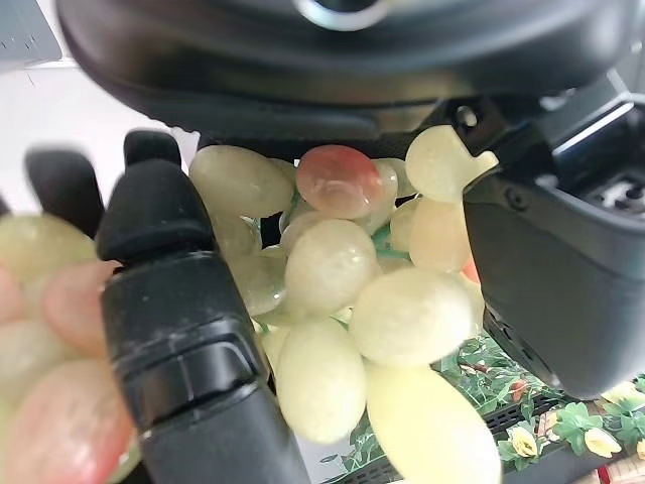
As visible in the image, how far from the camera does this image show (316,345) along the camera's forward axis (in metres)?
0.075

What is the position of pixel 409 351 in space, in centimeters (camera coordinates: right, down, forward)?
(1.7, 2.3, 7.2)

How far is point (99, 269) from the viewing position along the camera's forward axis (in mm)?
65

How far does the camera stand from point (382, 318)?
0.073 meters

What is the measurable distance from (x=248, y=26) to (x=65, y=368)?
0.070m

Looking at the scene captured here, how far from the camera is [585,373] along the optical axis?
0.066 metres

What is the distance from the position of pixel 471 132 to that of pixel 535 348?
5.3 cm

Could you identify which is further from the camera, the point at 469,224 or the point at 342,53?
the point at 469,224

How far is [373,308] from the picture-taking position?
75 mm

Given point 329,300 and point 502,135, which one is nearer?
point 502,135

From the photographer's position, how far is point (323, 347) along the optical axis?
2.94 inches

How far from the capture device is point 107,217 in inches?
2.52

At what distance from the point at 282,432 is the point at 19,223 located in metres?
0.085

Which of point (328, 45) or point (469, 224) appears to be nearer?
point (328, 45)

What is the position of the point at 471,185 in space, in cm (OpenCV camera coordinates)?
(2.9, -1.5, 6.8)

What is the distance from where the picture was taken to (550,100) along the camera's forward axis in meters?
0.052

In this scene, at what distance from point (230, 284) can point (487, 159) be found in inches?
2.42
